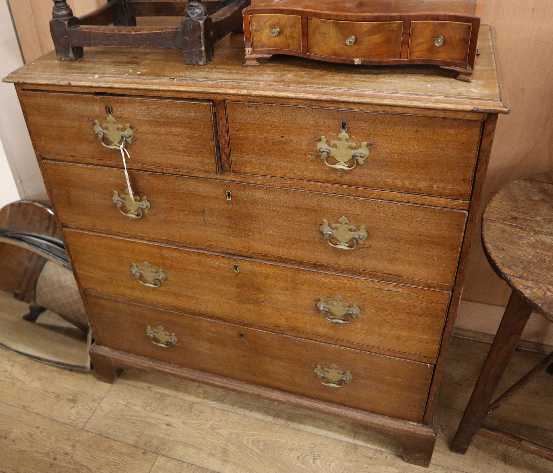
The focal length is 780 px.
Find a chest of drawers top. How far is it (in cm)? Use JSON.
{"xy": [275, 80], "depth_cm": 153.7}
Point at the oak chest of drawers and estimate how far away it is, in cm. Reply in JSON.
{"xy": [271, 222], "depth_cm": 167.3}
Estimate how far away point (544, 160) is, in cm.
195.3
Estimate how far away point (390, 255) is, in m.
1.623
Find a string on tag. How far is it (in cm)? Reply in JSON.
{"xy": [125, 165], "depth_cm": 168.6}
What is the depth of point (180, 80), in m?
1.562
